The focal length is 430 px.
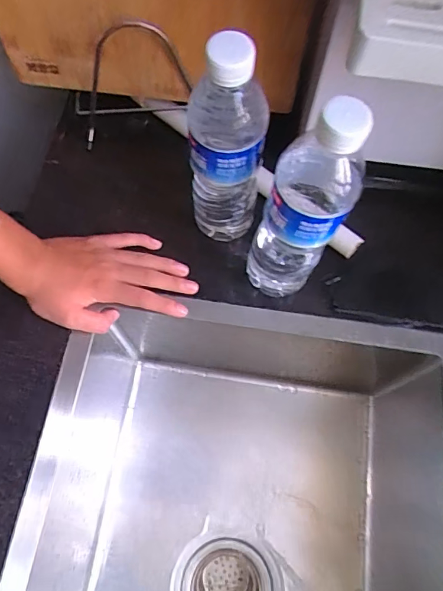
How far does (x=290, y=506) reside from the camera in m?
0.553

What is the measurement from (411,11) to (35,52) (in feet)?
1.240

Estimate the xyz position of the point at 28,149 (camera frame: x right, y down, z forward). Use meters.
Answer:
(-0.310, -0.234, 0.694)

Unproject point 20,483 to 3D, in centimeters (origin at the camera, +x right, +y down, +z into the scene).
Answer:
(-18.3, 17.1, 39.2)

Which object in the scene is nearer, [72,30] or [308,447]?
[72,30]

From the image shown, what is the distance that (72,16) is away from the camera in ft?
1.402

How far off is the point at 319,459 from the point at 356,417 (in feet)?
0.249

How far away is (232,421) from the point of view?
23.57 inches

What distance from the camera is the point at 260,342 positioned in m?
0.491

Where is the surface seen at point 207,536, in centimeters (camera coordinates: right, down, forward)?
(-1.8, 30.5, 54.5)

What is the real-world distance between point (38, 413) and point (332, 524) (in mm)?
384

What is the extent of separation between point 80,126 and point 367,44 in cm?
35.8

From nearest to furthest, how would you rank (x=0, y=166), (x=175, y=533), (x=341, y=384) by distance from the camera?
(x=175, y=533) < (x=341, y=384) < (x=0, y=166)

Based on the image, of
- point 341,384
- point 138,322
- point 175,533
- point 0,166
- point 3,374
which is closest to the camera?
point 3,374

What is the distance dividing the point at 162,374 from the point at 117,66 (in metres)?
0.390

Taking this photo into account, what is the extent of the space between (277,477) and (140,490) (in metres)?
0.181

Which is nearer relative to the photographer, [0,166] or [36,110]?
[36,110]

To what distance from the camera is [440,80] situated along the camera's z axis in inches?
12.53

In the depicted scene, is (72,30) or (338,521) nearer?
(72,30)

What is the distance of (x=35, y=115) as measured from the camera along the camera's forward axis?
643 mm

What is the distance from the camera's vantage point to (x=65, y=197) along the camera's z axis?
608 millimetres

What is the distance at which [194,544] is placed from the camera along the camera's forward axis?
1.779 feet

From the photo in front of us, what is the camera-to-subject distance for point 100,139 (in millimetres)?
537
